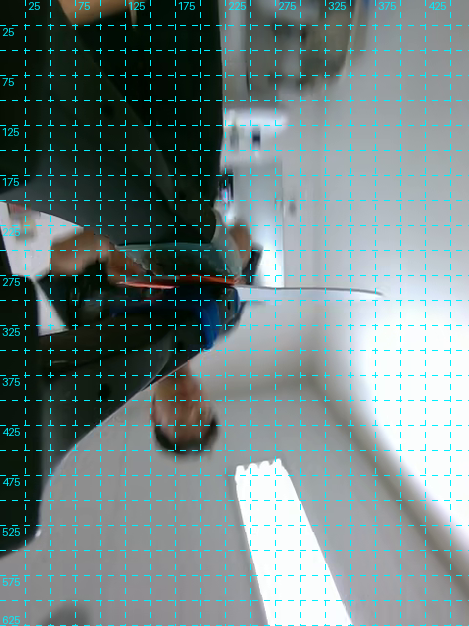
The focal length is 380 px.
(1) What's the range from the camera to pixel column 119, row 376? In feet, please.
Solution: About 0.2 ft.
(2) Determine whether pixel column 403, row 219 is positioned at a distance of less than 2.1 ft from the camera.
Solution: No.
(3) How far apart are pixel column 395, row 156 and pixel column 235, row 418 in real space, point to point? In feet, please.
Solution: About 5.8 ft.
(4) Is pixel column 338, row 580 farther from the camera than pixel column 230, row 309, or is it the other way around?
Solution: Pixel column 338, row 580.
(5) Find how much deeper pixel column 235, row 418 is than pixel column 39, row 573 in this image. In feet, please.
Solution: About 2.9 ft.
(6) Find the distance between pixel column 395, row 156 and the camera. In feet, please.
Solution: About 4.9 ft.
